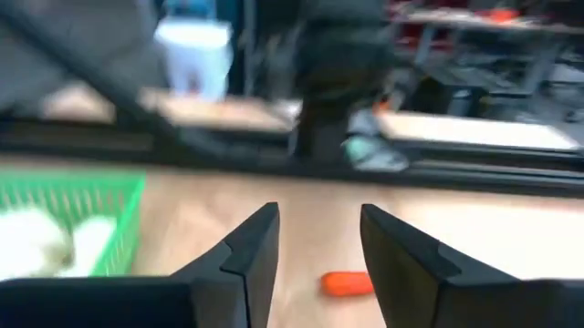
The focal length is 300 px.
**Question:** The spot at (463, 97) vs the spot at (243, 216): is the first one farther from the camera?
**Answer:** yes

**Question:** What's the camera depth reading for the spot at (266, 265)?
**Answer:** Maybe 8.4 centimeters.

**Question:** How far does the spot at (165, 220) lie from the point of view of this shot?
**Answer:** 25.7 centimeters, roughly.

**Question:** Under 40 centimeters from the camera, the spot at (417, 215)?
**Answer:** yes

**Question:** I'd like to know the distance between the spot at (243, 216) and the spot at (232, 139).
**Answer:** It's about 11.2 centimeters.

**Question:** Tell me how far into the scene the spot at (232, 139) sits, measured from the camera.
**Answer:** Estimated at 34.6 centimeters.

